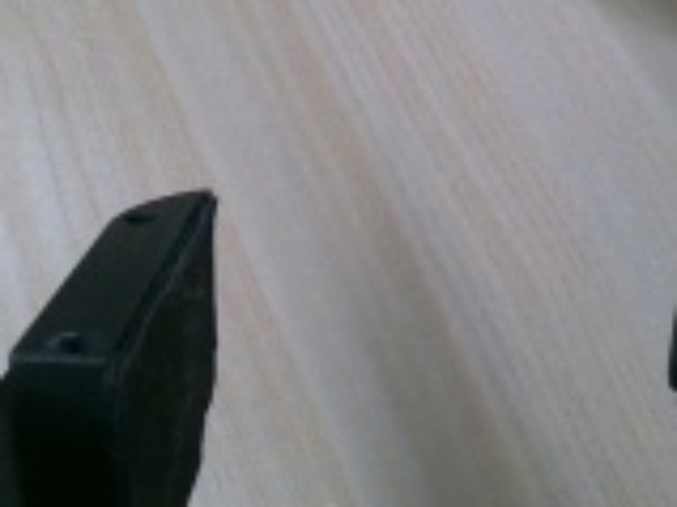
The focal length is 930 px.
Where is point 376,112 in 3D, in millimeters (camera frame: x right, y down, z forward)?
(8, -27, 179)

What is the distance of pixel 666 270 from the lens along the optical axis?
0.549ft

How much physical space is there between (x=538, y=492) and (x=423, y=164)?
6.2 centimetres

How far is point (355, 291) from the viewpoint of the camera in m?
0.171

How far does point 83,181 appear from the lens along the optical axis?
181 millimetres

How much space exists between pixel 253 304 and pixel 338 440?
2.9 cm

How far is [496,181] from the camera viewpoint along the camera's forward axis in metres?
0.174

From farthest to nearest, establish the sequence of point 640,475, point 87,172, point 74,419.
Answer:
point 87,172
point 640,475
point 74,419

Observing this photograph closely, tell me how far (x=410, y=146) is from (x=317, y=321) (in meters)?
0.038

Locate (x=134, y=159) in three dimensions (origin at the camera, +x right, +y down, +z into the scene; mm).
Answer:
(-40, -18, 181)

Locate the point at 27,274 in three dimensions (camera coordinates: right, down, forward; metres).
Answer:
(-0.059, 0.004, 0.177)

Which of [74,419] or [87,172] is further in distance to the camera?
[87,172]

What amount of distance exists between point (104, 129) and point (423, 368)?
3.06 inches

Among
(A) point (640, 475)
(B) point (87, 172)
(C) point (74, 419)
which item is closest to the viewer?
(C) point (74, 419)

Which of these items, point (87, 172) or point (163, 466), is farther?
point (87, 172)

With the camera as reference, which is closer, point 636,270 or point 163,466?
point 163,466

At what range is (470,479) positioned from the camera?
16.2cm

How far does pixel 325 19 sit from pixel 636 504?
10.7 centimetres

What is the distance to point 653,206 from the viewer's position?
17.0 cm

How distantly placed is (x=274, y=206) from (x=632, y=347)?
0.070 m

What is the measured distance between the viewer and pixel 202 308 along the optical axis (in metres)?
0.100

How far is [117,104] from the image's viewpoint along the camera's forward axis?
0.184 m

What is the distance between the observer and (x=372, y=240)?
17.3 cm
